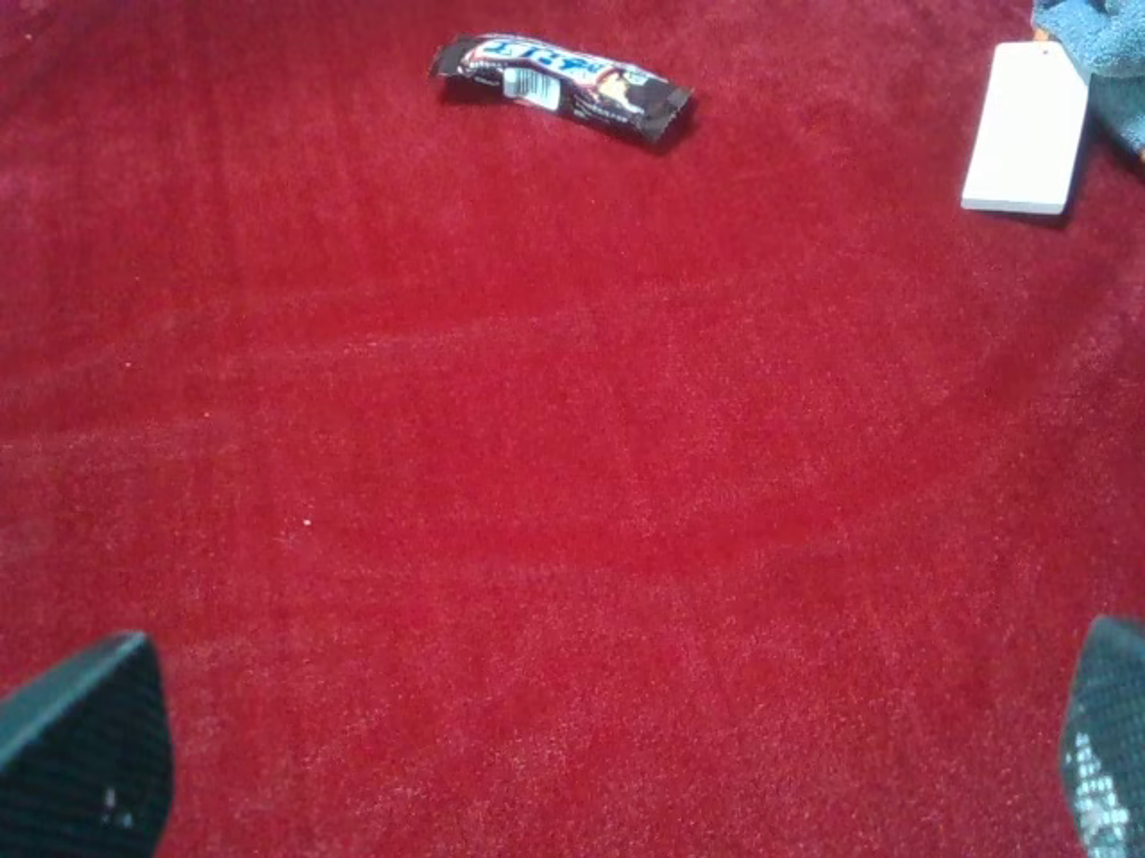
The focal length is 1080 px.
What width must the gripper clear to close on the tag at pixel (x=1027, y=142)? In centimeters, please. Looks like 4.1 centimeters.
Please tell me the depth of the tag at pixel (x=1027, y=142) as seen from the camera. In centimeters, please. Around 46.8 centimeters.
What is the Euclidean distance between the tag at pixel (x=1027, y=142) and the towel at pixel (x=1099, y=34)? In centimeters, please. It comes to 5.0 centimeters.
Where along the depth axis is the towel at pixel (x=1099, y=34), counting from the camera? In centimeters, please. Approximately 43.6 centimeters.
